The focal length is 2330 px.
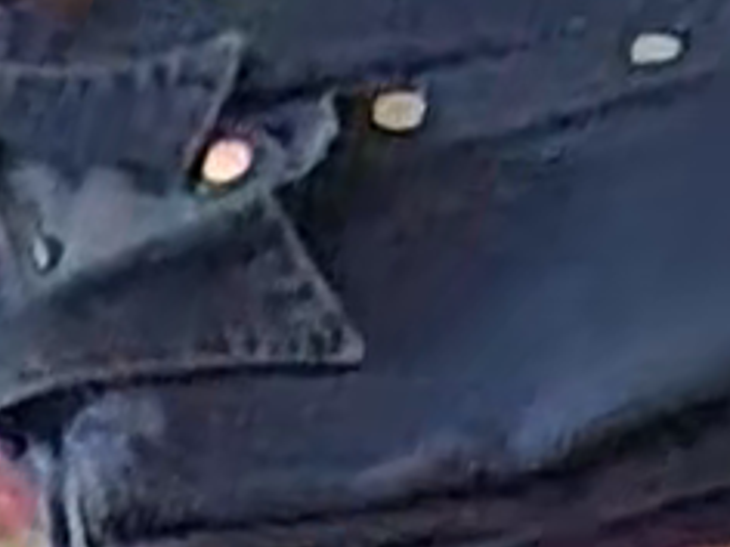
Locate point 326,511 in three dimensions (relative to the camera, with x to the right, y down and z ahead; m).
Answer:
(-0.011, 0.070, 0.689)

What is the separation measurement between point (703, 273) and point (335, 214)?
0.395 feet

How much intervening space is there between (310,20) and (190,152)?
64mm

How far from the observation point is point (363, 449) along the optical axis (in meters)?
0.695

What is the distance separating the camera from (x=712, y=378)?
734mm

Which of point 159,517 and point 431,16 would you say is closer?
point 159,517

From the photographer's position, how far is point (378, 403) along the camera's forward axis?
2.323 ft

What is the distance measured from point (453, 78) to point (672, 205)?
3.44 inches

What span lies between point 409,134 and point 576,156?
0.181ft

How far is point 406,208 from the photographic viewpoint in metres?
0.759

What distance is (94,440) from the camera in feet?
2.307

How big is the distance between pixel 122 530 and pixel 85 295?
11.5 cm

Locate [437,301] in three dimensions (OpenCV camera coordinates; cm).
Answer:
(2.2, 0.9, 72.5)

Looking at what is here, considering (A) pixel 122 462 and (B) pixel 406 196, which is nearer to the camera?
(A) pixel 122 462

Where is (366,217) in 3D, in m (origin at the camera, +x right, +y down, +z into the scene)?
(0.000, -0.018, 0.760)

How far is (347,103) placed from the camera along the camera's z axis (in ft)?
2.546

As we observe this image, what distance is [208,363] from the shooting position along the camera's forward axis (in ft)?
2.382

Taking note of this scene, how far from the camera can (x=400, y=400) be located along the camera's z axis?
705 mm

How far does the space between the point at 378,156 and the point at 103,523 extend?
16.1 cm

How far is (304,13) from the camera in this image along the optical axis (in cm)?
82.3

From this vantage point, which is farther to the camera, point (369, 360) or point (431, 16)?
point (431, 16)
